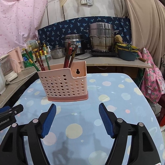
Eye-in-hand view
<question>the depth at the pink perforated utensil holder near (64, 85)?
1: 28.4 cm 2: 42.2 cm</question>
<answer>1</answer>
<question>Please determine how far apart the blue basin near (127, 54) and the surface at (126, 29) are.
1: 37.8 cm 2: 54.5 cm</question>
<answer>2</answer>
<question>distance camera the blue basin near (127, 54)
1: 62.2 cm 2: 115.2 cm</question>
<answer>1</answer>
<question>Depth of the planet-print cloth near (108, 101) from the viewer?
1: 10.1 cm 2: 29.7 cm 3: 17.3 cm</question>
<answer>2</answer>
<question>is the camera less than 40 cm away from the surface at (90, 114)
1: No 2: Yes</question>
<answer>2</answer>
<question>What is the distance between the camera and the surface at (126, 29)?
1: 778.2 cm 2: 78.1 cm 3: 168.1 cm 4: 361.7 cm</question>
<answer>2</answer>
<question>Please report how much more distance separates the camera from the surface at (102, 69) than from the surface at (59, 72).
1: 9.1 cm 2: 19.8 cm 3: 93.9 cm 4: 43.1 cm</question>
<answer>4</answer>
